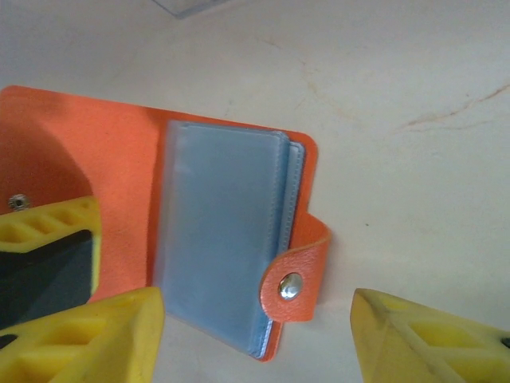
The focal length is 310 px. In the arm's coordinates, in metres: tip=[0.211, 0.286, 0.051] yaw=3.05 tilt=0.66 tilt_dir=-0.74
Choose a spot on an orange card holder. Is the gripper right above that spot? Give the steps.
Orange card holder: at (87, 159)
Going straight down, the gripper lands at: (280, 287)
Error right in the image ≈ -0.093 m
Error up in the image ≈ 0.044 m
Image right, in the arm's axes = (cos(yaw), sin(yaw)) = (cos(3.05), sin(3.05)) = (-0.996, 0.091)
Image up, in the arm's axes = (-sin(yaw), cos(yaw)) = (-0.091, -0.996)
Move = error right × image right + error up × image up = -0.093 × (-0.996, 0.091) + 0.044 × (-0.091, -0.996) = (0.089, -0.052) m
Goal = tip + move = (0.211, 0.286) + (0.089, -0.052) = (0.300, 0.234) m
Distance to move = √(0.089² + (-0.052)²) = 0.103 m
Lined up (within 0.02 m)? 0.103 ≥ 0.02, so no
